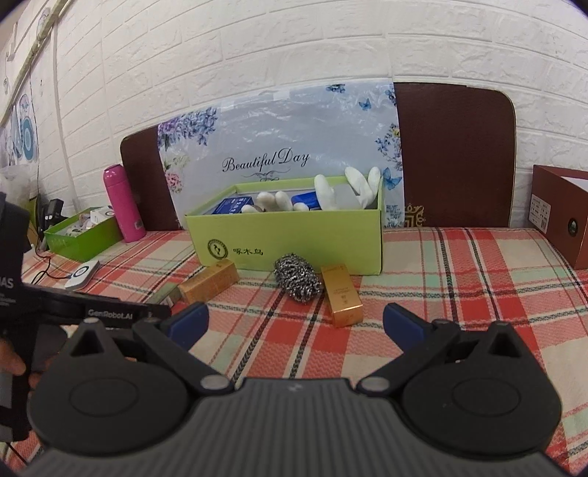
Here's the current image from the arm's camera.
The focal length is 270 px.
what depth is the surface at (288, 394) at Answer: approx. 0.053 m
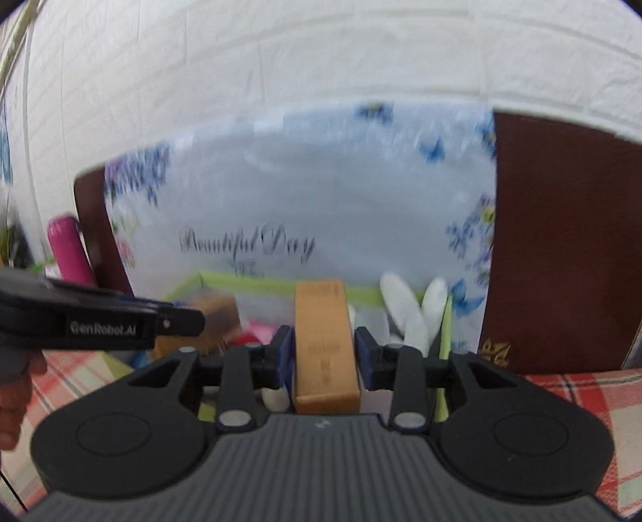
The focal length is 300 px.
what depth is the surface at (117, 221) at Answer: approx. 0.359 m
